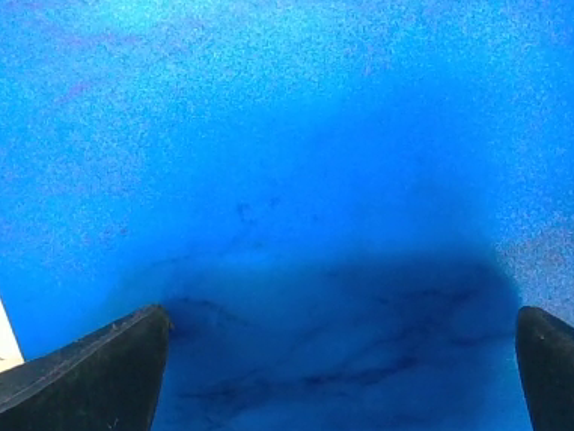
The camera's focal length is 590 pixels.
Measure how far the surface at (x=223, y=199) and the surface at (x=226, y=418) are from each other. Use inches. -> The actual distance between the surface at (x=223, y=199) and the surface at (x=226, y=418) is close to 2.4 in.
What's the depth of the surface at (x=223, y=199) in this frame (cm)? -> The depth of the surface at (x=223, y=199) is 14.9 cm.
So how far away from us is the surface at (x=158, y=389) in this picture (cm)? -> The camera is separated from the surface at (x=158, y=389) by 14.7 cm.
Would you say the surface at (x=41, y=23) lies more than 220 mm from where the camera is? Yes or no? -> No.
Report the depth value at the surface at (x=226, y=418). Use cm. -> The camera is separated from the surface at (x=226, y=418) by 16.2 cm.
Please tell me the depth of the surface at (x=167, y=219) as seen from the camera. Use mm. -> From the lens, the surface at (x=167, y=219) is about 151 mm away.
